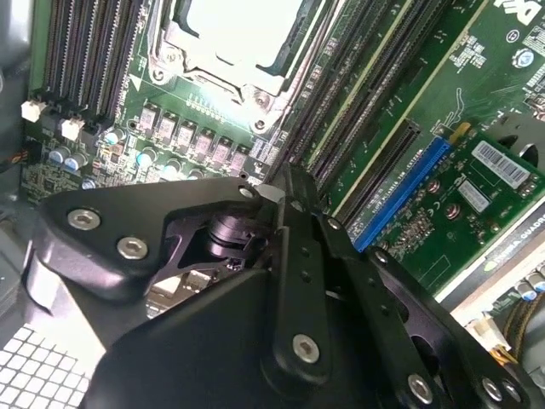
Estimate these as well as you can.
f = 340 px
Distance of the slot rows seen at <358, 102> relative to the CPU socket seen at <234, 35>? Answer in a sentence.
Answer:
I'd say 6.6 centimetres.
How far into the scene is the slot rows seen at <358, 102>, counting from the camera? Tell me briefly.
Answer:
Roughly 16.5 centimetres.
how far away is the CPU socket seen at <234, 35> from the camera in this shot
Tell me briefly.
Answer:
15.0 centimetres or so.
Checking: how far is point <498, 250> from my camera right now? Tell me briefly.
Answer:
Estimated at 12.1 centimetres.
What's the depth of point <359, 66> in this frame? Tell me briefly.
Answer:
Roughly 15.7 centimetres.
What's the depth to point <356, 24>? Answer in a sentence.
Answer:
I'd say 14.8 centimetres.
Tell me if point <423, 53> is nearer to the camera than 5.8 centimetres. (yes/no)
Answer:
No.
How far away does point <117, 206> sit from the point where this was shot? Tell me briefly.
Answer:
About 7.9 centimetres.
